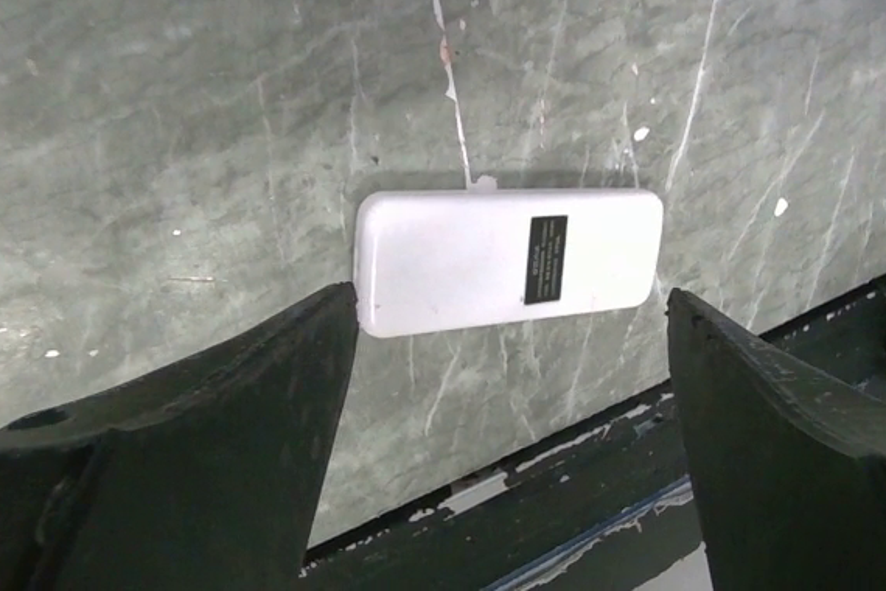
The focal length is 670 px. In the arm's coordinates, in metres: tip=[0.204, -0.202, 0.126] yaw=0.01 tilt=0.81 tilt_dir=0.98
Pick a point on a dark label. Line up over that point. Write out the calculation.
Dark label: at (546, 226)
Spot straight below the gripper: (375, 209)
Offset right in the picture ≈ 0.068 m
Offset up in the picture ≈ -0.014 m
Picture right, in the arm's axes = (cos(yaw), sin(yaw)) = (cos(0.01), sin(0.01)) = (1.000, 0.010)
Picture up, in the arm's axes = (-sin(yaw), cos(yaw)) = (-0.010, 1.000)
Move = offset right * picture right + offset up * picture up = 0.068 * (1.000, 0.010) + (-0.014) * (-0.010, 1.000) = (0.068, -0.013) m
Target = tip + move = (0.204, -0.202) + (0.068, -0.013) = (0.272, -0.215) m
Length of the move = sqrt(0.068^2 + (-0.013)^2) = 0.069 m
Lined up to begin with (within 0.02 m)? 0.069 >= 0.02, so no
